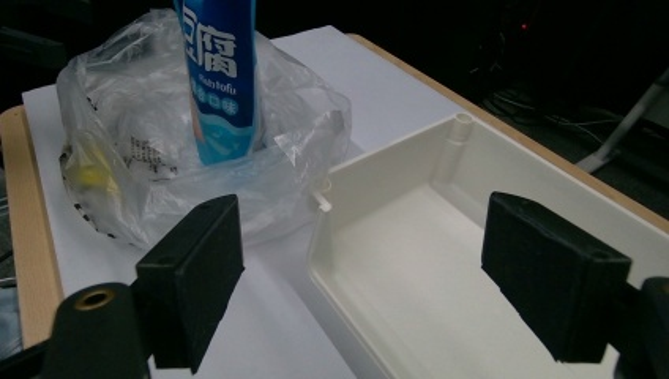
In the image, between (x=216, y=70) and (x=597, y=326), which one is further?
(x=216, y=70)

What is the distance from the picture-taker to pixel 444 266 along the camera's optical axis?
0.31m

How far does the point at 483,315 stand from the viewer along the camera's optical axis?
282 mm

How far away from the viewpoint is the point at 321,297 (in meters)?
0.28

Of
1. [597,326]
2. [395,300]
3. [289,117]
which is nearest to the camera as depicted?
[597,326]

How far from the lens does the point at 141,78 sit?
0.39 m

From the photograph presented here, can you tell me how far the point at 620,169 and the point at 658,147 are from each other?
0.754 feet

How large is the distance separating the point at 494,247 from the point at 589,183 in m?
0.43

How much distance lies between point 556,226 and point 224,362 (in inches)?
9.33

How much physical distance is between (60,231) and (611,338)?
380mm

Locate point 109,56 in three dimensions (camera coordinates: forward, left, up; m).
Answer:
(0.348, 0.229, 0.136)

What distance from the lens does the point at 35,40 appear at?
0.28 m

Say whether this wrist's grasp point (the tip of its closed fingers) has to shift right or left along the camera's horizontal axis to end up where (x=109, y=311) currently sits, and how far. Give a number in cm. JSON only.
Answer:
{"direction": "left", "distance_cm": 4.6}

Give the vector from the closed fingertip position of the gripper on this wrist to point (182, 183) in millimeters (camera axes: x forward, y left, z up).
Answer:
(123, 113, 10)

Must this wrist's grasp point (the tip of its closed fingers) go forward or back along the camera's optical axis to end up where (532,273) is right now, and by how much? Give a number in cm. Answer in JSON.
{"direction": "back", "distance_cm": 3.3}

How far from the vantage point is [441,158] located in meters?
0.36

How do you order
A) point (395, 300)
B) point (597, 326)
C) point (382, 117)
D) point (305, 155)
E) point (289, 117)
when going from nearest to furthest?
1. point (597, 326)
2. point (305, 155)
3. point (395, 300)
4. point (289, 117)
5. point (382, 117)

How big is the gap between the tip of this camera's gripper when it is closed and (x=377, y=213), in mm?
235

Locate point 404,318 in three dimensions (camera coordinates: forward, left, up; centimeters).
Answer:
(27.4, -5.7, -10.3)

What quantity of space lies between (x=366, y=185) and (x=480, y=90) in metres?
1.81

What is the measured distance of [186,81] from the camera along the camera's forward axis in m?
0.43

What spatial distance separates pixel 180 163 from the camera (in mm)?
370

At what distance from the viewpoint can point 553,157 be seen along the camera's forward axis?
0.45 metres

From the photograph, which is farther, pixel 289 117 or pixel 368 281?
pixel 289 117

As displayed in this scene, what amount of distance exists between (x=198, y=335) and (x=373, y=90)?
1.592 feet

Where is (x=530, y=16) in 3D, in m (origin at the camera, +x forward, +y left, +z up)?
(1.754, -1.016, 0.890)

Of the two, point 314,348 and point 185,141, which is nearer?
point 314,348
